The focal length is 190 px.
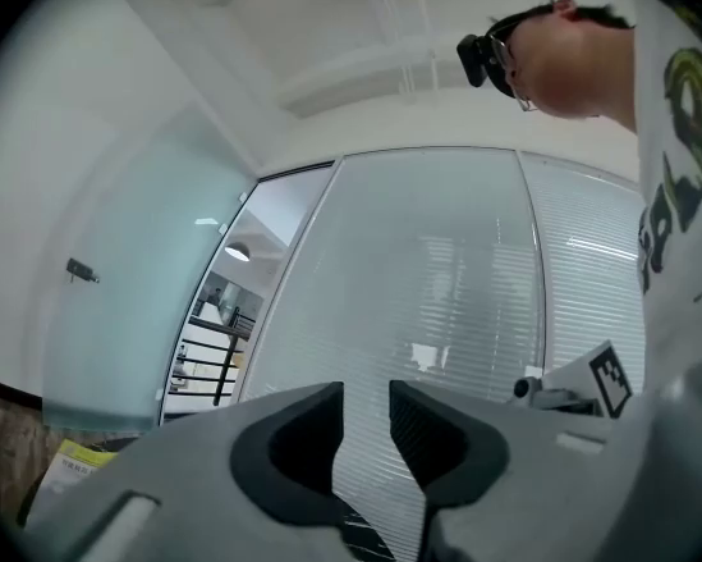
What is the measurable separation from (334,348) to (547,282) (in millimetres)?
838

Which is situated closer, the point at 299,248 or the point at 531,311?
the point at 531,311

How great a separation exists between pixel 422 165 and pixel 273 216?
5.749 feet

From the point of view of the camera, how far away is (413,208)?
2.780ft

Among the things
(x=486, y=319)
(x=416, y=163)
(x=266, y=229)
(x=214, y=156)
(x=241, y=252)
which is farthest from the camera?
(x=241, y=252)

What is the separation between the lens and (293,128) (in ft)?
6.648

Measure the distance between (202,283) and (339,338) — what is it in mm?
1381

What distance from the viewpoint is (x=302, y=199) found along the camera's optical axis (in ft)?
5.810

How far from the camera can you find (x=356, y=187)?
3.487ft

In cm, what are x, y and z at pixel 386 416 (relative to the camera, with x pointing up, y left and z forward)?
(-44.3, -11.0, 53.6)

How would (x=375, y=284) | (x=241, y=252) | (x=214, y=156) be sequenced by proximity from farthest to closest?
(x=241, y=252) > (x=214, y=156) > (x=375, y=284)

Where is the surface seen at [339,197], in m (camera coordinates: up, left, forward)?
(0.481, 0.071, 1.073)

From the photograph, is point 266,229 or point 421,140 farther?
point 266,229

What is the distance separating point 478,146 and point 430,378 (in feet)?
4.166

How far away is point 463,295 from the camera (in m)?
0.611

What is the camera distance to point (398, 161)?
3.418 feet

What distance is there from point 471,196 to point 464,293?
49.1 cm

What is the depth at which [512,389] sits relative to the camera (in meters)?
0.425

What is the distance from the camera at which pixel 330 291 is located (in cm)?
82.3

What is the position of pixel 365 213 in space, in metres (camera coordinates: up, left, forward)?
(0.343, -0.068, 0.945)

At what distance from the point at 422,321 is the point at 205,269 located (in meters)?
1.671

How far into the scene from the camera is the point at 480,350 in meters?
0.518

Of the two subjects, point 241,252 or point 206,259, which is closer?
point 206,259
